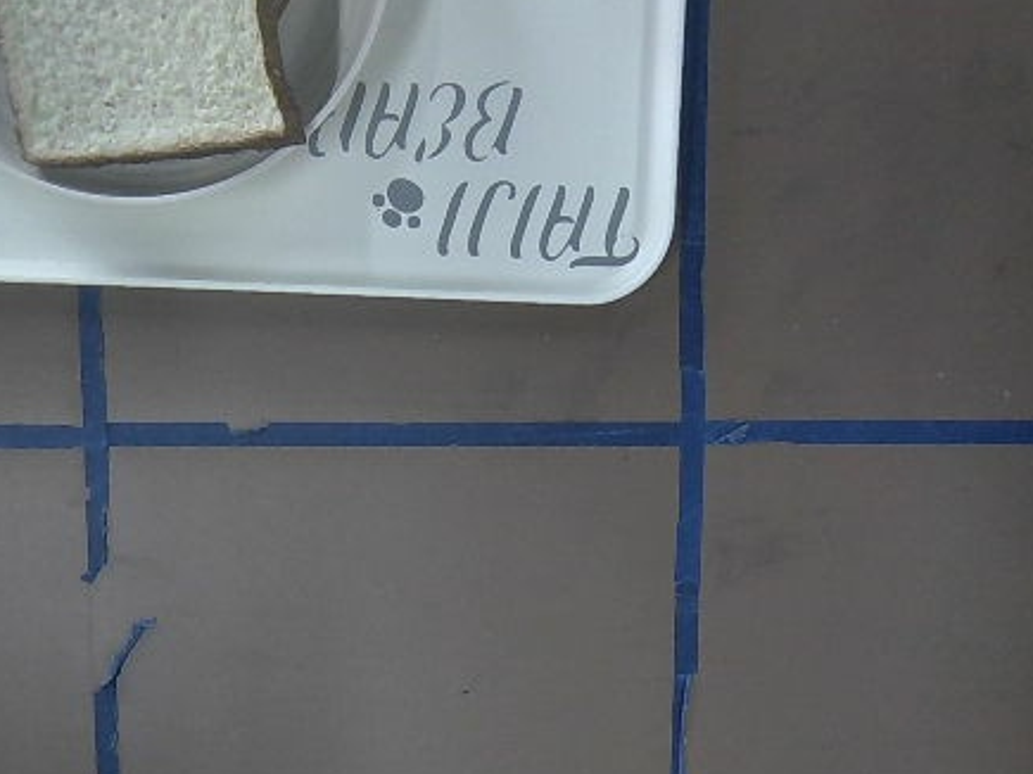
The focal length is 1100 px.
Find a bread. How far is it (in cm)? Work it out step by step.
Location: (141, 46)
Endpoints: (5, 54), (277, 25)
Size in pixels = √((277 − 5)² + (54 − 25)²) = 274 px
Physical size ≈ 10.4 cm
Distance from the camera = focal length × physical size ÷ size in pixels = 1100 × 10.4 ÷ 274 = 41.8 cm
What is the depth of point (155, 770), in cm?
46.3
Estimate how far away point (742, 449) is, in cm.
45.3
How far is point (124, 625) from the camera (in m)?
0.456
